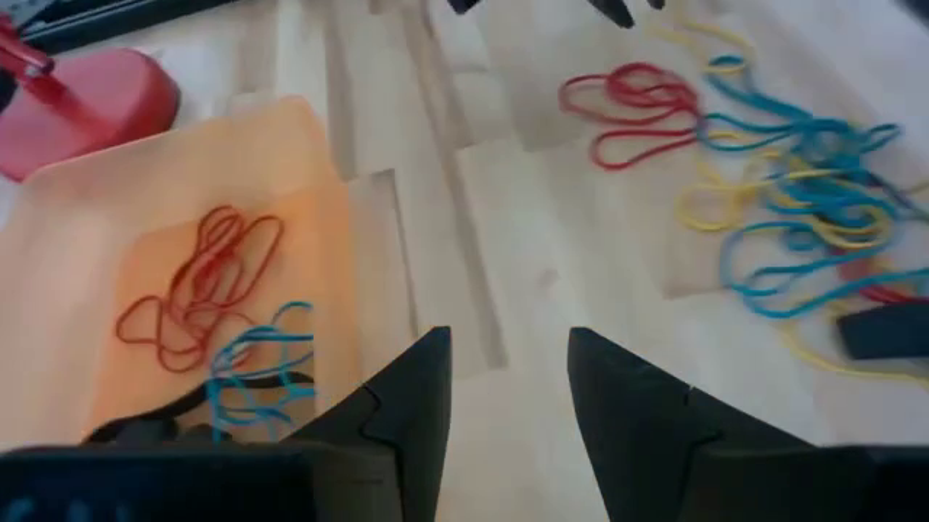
1. From fingertips to the orange bin @ x=97, y=237, what's the distance? No need to be exact. Don't use digits.
Thirteen inches.
